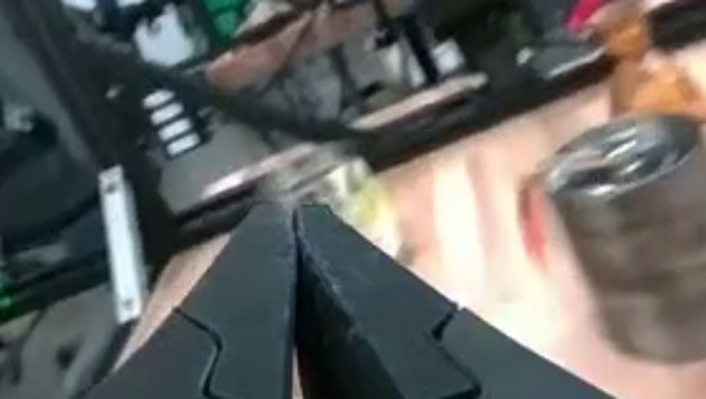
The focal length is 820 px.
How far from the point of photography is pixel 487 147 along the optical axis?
0.72m

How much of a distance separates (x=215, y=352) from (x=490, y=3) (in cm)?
68.1

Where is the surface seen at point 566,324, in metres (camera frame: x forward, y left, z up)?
(0.459, -0.108, -0.063)

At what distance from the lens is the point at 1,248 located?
34.94 inches

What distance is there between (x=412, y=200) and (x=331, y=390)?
1.970 ft

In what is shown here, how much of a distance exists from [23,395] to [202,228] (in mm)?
2377

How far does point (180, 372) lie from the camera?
0.07 meters

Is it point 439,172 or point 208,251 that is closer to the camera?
point 439,172

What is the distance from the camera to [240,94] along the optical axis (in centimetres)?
75.2

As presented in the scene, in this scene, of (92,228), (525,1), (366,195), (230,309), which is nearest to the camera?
(230,309)

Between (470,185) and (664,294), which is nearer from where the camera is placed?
(664,294)

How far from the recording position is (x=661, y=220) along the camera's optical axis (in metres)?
0.38

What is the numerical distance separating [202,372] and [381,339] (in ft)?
0.06

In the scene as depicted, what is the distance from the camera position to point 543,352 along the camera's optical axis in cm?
44.8

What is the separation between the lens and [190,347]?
6.9 centimetres

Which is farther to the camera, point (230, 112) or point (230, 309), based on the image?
point (230, 112)

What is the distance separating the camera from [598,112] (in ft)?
2.24

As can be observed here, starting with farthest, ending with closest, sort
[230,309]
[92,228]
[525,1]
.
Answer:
[92,228]
[525,1]
[230,309]

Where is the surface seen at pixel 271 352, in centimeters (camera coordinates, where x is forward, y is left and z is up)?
(6.9, 0.7, -1.2)

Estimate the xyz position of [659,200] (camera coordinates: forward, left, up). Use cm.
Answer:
(37.6, -12.9, 0.1)

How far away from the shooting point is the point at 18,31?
720mm

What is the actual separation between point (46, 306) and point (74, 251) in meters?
0.08

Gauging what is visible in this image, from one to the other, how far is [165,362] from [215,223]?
753 mm
